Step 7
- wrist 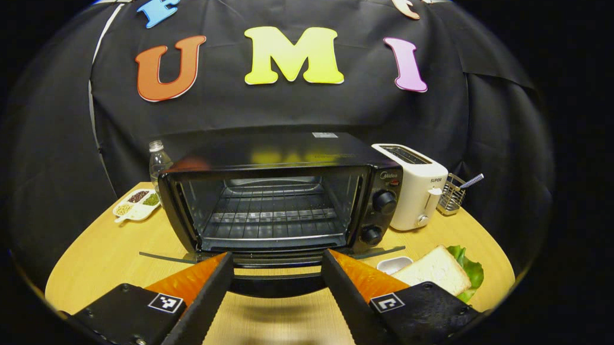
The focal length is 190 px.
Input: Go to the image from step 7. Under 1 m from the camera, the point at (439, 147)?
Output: Yep
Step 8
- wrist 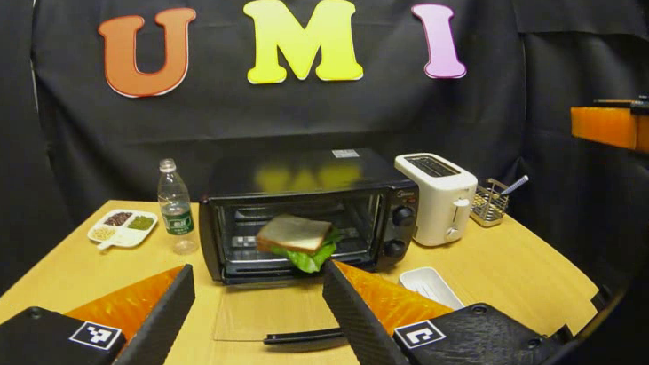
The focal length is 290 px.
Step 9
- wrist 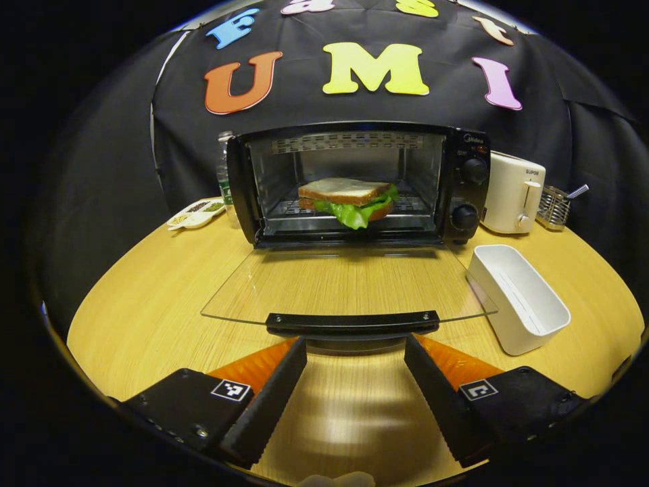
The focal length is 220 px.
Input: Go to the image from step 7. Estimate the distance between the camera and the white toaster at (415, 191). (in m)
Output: ~0.313 m
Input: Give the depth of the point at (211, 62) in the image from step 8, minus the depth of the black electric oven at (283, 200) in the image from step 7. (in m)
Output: 0.260 m
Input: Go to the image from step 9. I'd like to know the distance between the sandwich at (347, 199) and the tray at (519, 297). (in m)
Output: ~0.253 m
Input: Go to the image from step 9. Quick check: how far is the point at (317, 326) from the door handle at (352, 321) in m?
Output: ~0.027 m
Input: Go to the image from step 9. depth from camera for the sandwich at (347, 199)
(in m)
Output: ~0.260 m
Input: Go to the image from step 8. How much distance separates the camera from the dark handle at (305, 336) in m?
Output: ~0.330 m
